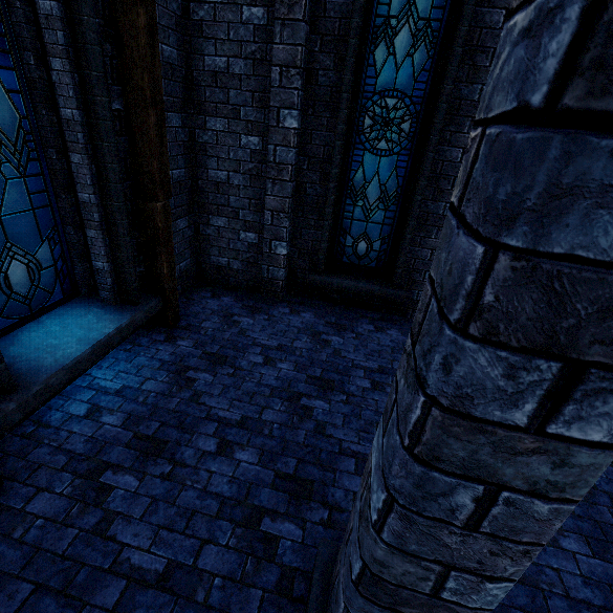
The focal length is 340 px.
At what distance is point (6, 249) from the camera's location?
3264 millimetres

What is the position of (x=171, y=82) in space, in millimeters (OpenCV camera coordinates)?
(-1862, -3078, 4657)

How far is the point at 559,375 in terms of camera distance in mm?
719

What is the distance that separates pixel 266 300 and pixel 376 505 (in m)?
5.25

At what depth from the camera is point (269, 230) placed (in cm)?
573

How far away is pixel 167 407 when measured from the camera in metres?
3.72

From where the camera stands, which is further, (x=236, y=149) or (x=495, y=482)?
(x=236, y=149)

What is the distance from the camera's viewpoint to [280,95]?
4819 mm

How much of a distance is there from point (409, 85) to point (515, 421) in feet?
17.8

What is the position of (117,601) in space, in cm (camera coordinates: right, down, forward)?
(-128, 200, 219)

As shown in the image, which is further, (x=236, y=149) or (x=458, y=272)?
(x=236, y=149)

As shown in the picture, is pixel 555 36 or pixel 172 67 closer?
pixel 555 36

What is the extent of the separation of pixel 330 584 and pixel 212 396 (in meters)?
2.41

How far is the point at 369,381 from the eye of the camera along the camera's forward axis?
177 inches

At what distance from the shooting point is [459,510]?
95 cm

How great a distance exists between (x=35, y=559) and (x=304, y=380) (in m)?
2.93

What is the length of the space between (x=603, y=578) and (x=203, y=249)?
645cm

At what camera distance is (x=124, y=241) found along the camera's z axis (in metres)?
3.95

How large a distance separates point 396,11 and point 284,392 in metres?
5.20

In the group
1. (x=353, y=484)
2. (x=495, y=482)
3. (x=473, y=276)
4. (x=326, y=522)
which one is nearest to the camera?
(x=473, y=276)

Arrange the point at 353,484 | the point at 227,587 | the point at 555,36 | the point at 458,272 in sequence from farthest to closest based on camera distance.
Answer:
the point at 353,484 → the point at 227,587 → the point at 458,272 → the point at 555,36

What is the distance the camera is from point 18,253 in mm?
3381

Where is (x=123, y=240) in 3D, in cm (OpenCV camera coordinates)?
(-217, -78, 394)
